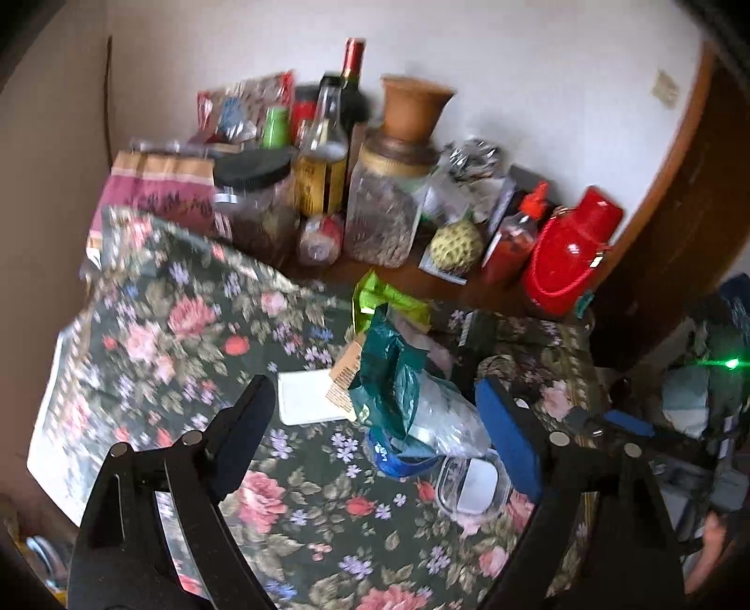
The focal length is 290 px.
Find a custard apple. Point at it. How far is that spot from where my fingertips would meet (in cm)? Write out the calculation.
Where the fingertips would meet: at (374, 377), depth ≈ 13.1 cm
Custard apple: at (457, 246), depth ≈ 36.7 cm
Forward = object depth − fingertip depth = 36.7 − 13.1 = 23.6 cm
Right of the fingertips ≈ 10.9 cm
Down from the fingertips ≈ -10.9 cm
Straight-line distance = √(forward² + right² + down²) = √(23.6² + 10.9² + (-10.9)²) = 28.2 cm
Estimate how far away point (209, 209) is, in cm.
35.0
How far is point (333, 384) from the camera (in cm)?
22.1
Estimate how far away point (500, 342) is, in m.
0.344
